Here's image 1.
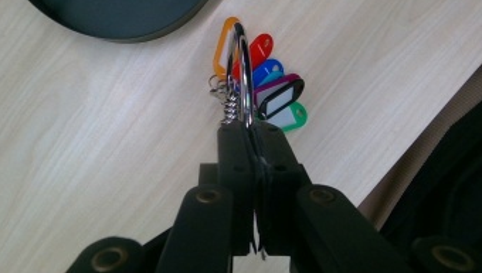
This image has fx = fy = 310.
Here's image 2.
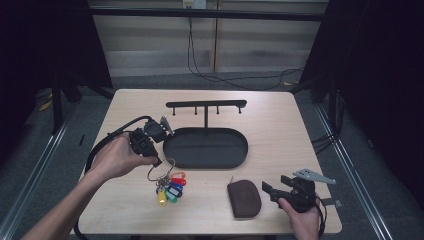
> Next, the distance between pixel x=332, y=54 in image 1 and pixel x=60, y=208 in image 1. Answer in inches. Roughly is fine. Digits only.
10
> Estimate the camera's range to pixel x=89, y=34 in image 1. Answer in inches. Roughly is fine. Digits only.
8
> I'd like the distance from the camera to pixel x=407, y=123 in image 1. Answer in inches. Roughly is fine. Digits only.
10
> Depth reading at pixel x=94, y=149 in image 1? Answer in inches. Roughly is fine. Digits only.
9
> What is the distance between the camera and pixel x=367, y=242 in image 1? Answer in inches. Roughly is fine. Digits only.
2
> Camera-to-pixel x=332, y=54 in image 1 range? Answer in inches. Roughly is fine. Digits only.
10
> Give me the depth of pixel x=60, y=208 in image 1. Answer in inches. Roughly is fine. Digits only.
10
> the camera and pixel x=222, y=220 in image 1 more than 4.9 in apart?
No
